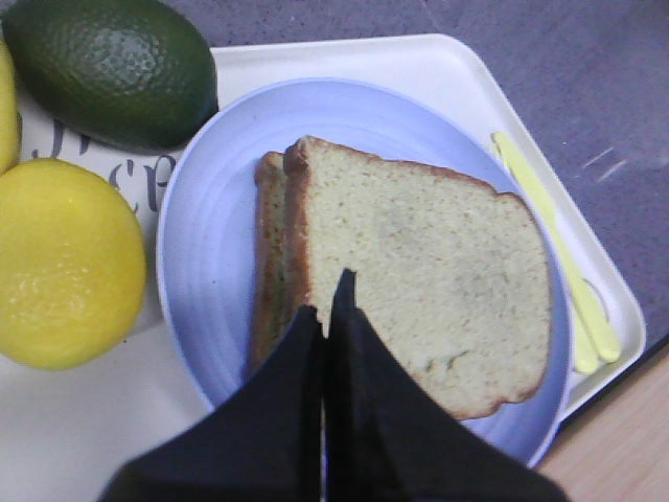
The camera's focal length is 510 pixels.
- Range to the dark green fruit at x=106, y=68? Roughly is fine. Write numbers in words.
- eight inches
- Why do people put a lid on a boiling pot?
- A lid keeps the heat in, so the water boils faster.
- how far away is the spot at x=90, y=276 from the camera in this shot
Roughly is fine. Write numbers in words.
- seven inches
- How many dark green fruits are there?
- Just one
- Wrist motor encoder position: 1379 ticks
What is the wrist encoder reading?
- The wrist encoder reads 1379 ticks.
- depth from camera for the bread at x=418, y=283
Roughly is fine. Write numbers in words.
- nine inches
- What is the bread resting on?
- The bread is on a light blue plate.
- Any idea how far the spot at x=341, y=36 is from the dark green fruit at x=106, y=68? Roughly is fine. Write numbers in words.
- eight inches
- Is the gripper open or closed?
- Closed or nearly closed
